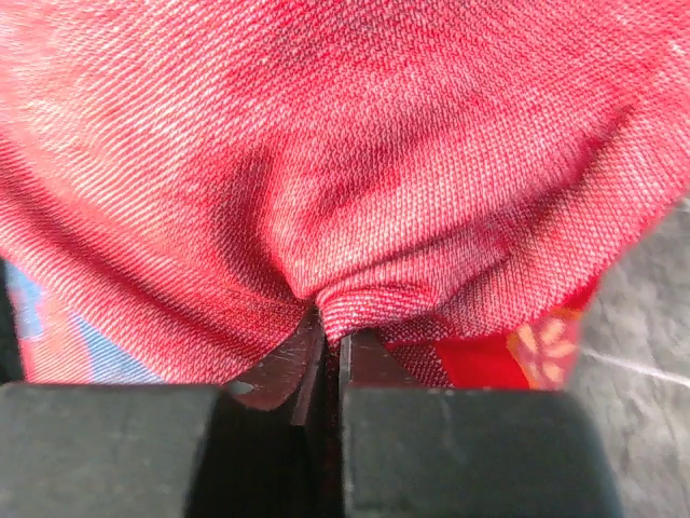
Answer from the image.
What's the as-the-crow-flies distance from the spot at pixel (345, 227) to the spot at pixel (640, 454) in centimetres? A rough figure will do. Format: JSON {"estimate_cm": 21}
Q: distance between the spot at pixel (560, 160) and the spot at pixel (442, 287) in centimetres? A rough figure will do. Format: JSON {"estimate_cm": 5}
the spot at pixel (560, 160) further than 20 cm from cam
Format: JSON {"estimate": false}
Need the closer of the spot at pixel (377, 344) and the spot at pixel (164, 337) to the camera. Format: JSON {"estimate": "spot at pixel (377, 344)"}
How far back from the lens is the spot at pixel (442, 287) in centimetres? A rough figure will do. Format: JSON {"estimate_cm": 12}
